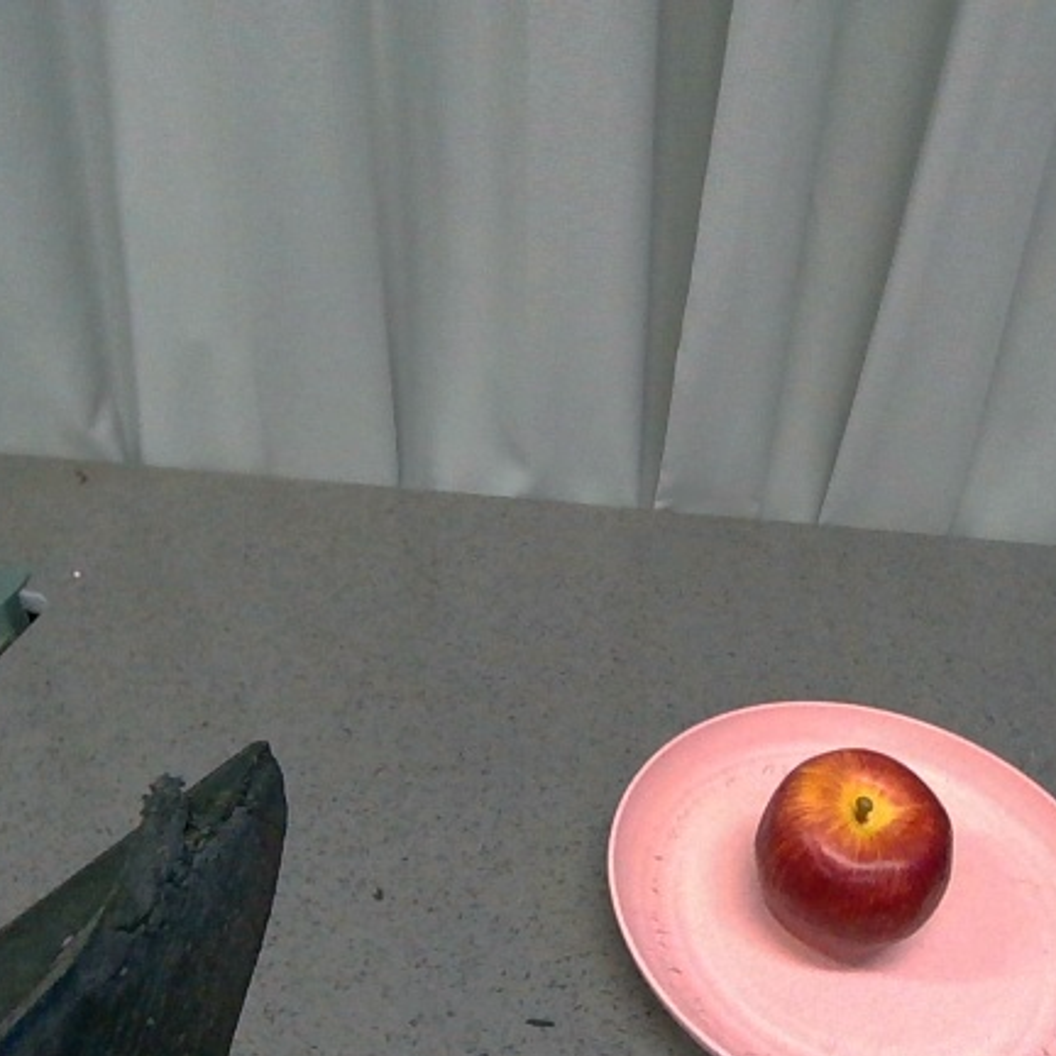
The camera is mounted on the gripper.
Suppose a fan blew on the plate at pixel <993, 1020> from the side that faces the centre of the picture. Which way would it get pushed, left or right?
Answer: Right.
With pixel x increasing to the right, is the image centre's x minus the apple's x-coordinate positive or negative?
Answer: Negative.
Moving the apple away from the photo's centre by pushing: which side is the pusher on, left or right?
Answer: Left.
